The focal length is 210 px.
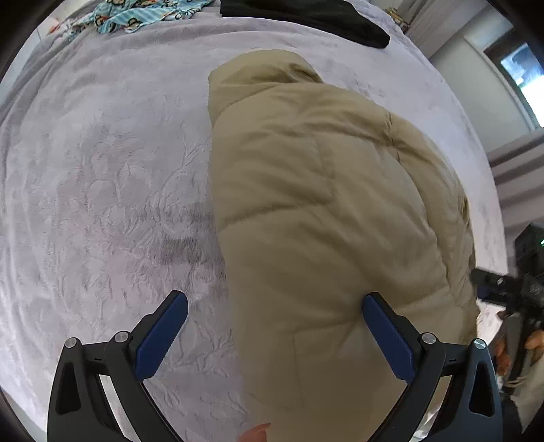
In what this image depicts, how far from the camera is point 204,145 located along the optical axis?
211mm

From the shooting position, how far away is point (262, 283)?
0.110 meters

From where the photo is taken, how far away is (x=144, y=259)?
6.88 inches

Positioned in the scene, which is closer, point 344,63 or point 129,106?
point 129,106

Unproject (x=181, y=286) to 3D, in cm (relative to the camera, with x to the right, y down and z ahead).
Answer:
(-8.5, 5.1, 17.8)

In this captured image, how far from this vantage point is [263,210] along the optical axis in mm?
114

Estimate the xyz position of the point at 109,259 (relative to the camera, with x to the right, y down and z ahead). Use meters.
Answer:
(-0.164, 0.028, 0.165)

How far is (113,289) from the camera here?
0.522 feet

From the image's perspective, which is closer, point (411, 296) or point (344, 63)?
point (411, 296)

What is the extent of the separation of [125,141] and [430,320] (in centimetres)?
34.9

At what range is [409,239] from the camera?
0.113 metres

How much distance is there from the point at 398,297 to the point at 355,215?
0.061 metres

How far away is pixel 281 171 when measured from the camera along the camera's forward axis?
11.4cm

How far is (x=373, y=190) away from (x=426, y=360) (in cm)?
9.7

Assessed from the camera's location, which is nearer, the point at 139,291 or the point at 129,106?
the point at 139,291

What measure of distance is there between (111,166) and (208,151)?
0.121 metres

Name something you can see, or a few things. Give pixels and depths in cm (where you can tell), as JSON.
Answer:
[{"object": "blue monkey-print cloth", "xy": [135, 13]}, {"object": "tan puffer jacket", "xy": [323, 211], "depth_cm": 11.1}, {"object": "black garment", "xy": [306, 17]}, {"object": "grey bedspread", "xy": [101, 169], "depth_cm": 17.8}]

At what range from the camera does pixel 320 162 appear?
117mm
